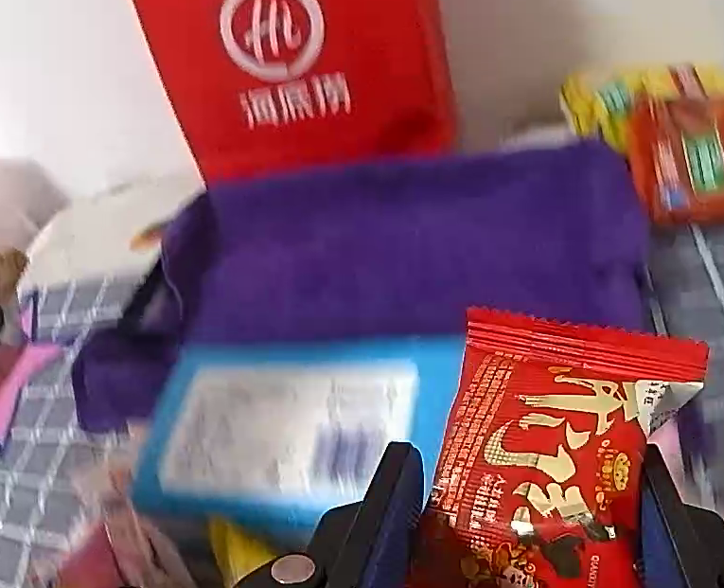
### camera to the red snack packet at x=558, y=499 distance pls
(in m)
Its depth is about 0.093 metres.

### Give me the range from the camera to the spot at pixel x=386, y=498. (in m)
That's 0.092 metres.

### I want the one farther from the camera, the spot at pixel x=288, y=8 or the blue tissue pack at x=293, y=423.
The spot at pixel x=288, y=8.

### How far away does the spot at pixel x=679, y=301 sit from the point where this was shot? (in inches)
The camera is 11.8 inches from the spot at pixel x=679, y=301.

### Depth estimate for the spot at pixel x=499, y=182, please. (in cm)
Close to 40.7 centimetres.

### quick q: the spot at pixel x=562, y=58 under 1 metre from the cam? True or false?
True.

